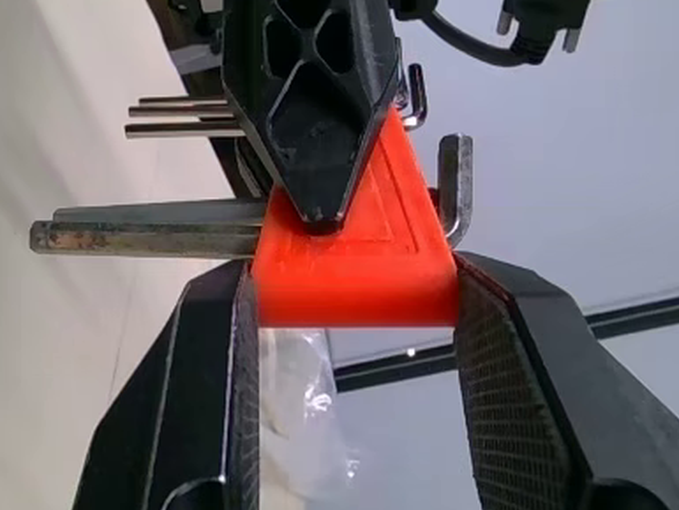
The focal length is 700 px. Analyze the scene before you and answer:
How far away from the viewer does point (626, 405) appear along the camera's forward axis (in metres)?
0.068

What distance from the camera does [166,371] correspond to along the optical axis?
6.8cm

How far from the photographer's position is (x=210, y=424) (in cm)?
6.3

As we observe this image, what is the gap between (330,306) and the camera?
9.4cm

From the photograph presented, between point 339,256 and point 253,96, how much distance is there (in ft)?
0.093

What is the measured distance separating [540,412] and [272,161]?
0.053 metres

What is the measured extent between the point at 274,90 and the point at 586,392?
0.061 m

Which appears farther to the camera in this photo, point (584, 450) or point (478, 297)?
point (478, 297)

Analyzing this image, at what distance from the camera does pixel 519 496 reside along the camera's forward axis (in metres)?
0.072

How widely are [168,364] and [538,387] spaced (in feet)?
0.119

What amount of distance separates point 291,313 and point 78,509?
0.042 metres

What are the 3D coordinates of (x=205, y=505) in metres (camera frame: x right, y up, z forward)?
(-0.012, -0.022, 0.059)

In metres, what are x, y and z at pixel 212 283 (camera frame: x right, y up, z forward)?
(-0.016, -0.003, 0.085)

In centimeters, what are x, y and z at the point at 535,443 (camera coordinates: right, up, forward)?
(1.8, -1.8, 6.8)

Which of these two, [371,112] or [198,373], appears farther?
[371,112]

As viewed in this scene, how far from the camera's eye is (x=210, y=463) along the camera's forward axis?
0.060 meters

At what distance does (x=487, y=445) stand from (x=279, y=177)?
0.150 ft

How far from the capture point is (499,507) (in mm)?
77

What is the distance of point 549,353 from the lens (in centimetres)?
7.1

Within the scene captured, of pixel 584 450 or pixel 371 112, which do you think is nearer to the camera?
pixel 584 450

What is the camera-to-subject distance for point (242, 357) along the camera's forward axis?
75mm
